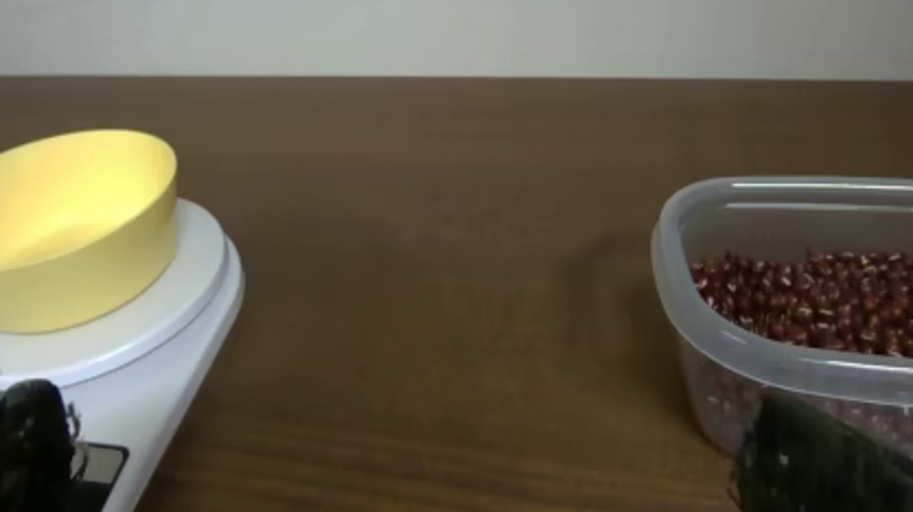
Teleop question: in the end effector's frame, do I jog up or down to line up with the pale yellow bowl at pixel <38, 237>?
down

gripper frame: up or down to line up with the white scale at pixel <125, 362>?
down

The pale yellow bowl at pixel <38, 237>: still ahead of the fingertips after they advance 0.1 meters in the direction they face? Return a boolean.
true

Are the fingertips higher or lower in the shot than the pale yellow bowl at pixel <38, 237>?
lower

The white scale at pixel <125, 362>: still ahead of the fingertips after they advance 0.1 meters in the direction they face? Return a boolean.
true

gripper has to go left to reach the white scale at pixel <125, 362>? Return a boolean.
true

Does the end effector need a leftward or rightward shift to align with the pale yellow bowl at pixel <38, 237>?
left

